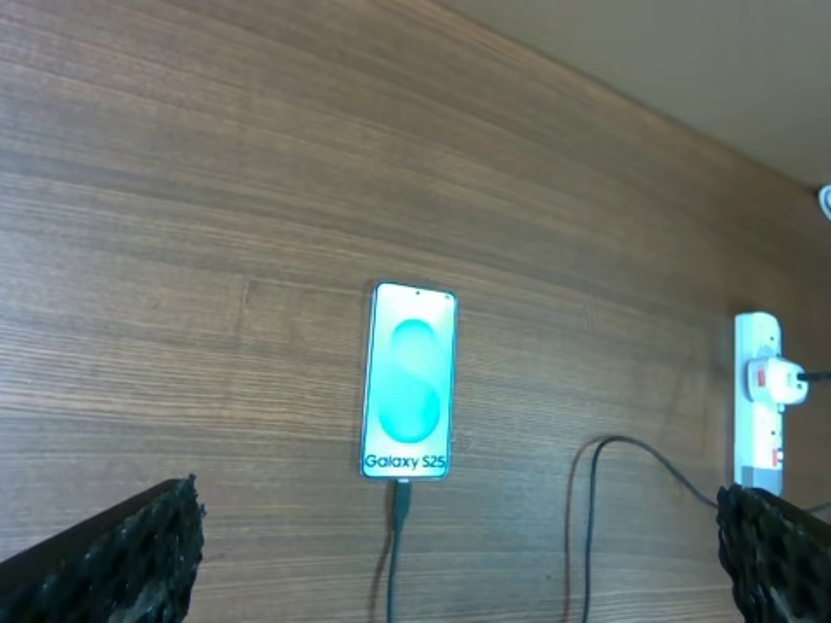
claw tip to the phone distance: 34.1 centimeters
